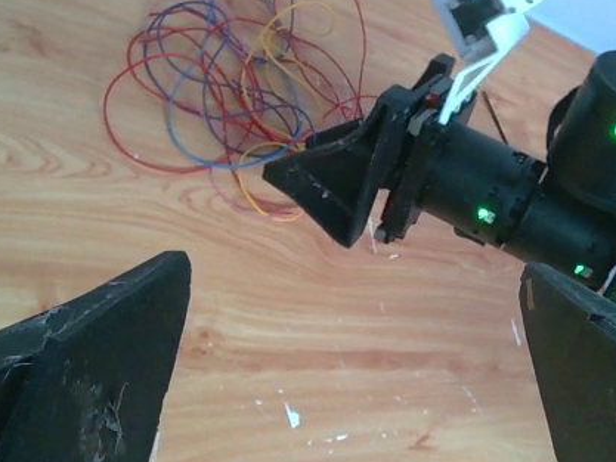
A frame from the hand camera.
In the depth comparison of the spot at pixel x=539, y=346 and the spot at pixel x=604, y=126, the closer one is the spot at pixel x=539, y=346.
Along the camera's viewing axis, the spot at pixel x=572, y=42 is 768 mm out.
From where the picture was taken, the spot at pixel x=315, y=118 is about 486 mm away.
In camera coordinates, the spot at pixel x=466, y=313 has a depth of 518 mm.
